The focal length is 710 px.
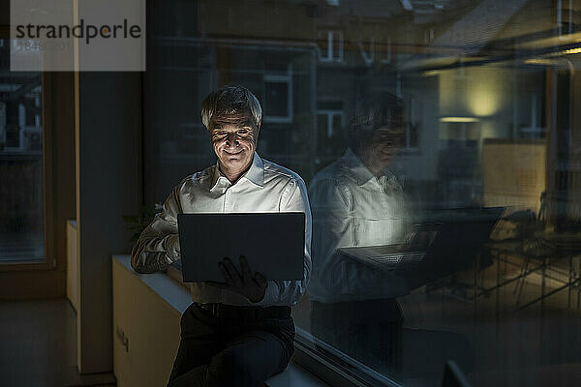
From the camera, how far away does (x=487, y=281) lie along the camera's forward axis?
139cm

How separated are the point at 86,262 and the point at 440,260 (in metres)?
3.59

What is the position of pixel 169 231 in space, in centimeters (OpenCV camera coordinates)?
(-37, 12, 220)

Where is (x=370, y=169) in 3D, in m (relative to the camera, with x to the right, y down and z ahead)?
(0.21, -0.06, 1.84)

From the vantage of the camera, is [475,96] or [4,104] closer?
[475,96]

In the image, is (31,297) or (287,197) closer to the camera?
(287,197)

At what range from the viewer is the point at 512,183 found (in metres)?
1.30

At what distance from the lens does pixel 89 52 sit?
4.61 m

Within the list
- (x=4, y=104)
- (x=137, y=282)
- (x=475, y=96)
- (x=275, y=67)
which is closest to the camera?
(x=475, y=96)

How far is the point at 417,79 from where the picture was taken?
1.62 meters

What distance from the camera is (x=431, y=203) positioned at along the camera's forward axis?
5.24 feet

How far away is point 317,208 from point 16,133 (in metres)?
5.46

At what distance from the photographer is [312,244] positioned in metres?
2.27

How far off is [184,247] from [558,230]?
1.00 m

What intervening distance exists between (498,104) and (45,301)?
20.7ft

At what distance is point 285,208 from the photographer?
6.72 feet

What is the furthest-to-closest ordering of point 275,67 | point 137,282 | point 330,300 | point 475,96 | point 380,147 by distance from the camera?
point 137,282, point 275,67, point 330,300, point 380,147, point 475,96

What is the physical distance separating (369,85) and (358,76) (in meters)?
0.07

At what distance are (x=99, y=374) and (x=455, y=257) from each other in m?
3.81

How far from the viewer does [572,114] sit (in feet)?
3.77

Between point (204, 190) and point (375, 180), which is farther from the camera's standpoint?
point (204, 190)

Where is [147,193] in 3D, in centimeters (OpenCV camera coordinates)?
(-95, 0, 473)

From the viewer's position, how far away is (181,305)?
10.3ft
